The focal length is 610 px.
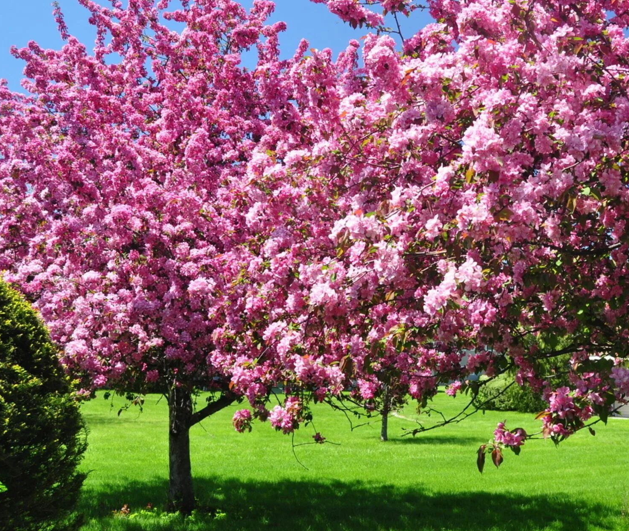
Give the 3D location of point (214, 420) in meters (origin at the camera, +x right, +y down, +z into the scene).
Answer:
(-4.87, 7.54, 29.97)

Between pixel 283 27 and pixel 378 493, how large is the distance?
9516 mm

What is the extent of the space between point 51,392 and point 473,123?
405cm

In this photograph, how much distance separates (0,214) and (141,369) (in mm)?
4970

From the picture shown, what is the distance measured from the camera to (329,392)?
6.56 metres

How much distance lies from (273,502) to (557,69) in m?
9.84

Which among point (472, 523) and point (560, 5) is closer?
point (560, 5)

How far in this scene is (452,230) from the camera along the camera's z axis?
14.3ft

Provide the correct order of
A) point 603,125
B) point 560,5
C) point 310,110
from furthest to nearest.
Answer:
point 310,110, point 560,5, point 603,125

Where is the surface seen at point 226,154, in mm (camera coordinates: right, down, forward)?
(-1324, -1677, 9224)

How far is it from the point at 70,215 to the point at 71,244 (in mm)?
508

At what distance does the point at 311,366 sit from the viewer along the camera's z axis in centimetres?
591

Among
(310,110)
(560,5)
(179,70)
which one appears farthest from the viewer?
(179,70)

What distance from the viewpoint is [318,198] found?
6002 mm

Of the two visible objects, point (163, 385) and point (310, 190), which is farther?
point (163, 385)

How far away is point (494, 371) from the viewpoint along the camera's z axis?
5.55 metres

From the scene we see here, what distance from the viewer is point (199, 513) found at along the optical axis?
1050cm

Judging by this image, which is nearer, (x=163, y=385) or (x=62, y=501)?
(x=62, y=501)

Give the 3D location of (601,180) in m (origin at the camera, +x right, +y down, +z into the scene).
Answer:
(1.88, -0.56, 4.01)

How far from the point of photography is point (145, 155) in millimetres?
9278

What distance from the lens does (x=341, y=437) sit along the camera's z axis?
23530 millimetres

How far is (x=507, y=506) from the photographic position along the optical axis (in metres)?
11.3

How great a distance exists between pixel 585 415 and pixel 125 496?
32.2 ft
